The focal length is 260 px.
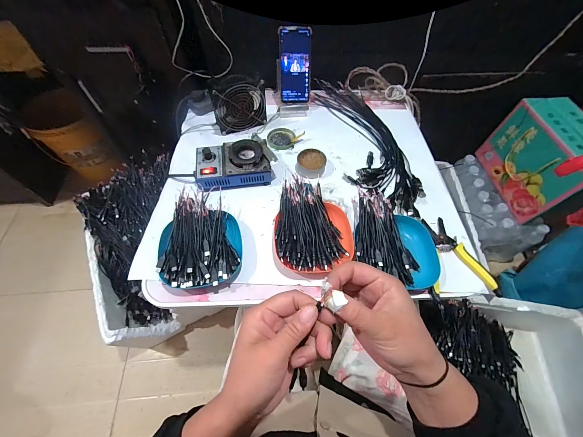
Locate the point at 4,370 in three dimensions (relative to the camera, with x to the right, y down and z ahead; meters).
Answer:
(-0.886, 0.470, 0.795)

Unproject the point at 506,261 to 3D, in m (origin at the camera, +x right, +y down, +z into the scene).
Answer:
(0.842, 0.168, 1.009)

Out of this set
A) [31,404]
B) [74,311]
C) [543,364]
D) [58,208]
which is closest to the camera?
[543,364]

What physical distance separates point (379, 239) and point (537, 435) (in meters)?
0.700

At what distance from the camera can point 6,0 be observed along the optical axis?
515 millimetres

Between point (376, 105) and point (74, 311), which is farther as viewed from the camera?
point (74, 311)

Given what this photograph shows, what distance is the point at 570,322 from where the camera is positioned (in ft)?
2.091

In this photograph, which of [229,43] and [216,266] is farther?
[229,43]

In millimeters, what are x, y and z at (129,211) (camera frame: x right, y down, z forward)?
(-489, -21, 779)

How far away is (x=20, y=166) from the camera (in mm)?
938

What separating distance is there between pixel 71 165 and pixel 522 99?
5.440 ft

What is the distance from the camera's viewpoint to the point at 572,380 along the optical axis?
0.621 meters

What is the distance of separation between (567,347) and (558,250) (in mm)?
239

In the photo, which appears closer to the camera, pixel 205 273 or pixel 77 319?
pixel 205 273

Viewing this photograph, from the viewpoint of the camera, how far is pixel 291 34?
60.3cm

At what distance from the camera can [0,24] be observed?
1.822 feet

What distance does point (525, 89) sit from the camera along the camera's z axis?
78.4 centimetres

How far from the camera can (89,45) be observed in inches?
23.43

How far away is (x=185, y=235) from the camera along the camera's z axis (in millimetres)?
436

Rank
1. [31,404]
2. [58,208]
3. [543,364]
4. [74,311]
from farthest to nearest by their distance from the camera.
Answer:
[58,208] > [74,311] > [31,404] > [543,364]

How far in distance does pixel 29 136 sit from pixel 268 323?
114.6cm

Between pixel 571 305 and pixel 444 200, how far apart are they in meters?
0.476

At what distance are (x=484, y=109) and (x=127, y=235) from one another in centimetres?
124.2
